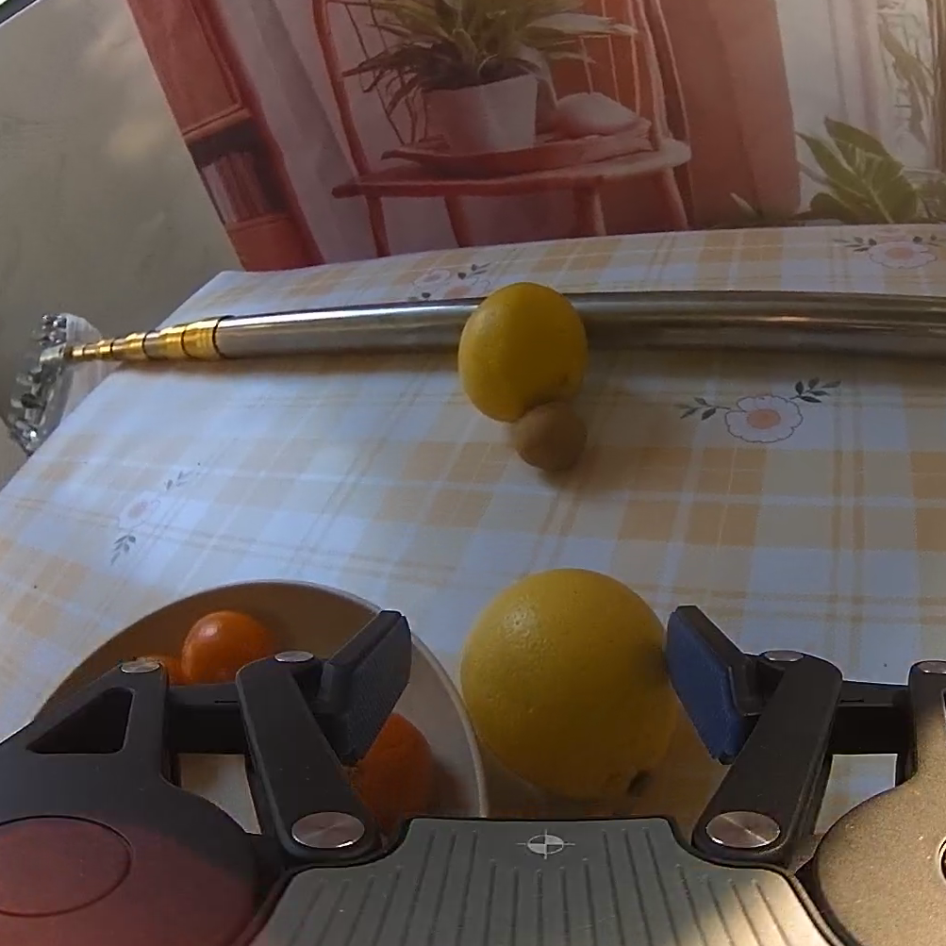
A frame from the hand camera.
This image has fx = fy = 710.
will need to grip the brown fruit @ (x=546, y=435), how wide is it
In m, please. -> 0.028 meters
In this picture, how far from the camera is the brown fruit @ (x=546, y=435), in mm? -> 274 millimeters
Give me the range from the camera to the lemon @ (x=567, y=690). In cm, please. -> 15.5 centimeters
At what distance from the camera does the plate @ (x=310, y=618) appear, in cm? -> 22.6 centimeters
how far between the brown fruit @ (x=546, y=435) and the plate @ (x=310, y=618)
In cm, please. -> 11.3 centimeters
